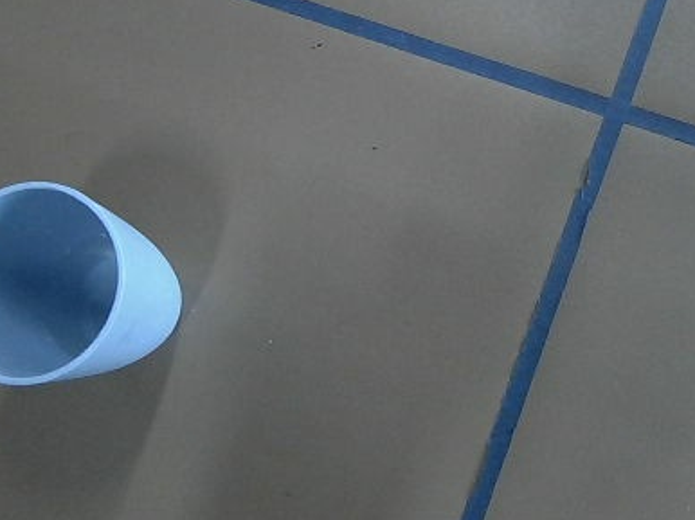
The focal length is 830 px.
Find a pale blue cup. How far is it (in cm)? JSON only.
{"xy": [53, 290], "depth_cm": 41.0}
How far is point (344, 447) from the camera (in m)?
0.404
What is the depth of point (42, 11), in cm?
46.0
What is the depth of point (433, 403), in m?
0.405
